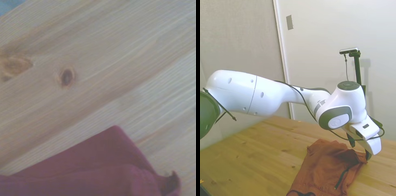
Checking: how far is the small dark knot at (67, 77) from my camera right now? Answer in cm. 25.7 centimetres
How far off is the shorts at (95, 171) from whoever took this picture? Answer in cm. 21.2 centimetres
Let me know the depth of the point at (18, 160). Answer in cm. 23.4 centimetres
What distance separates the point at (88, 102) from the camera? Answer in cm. 24.2 centimetres
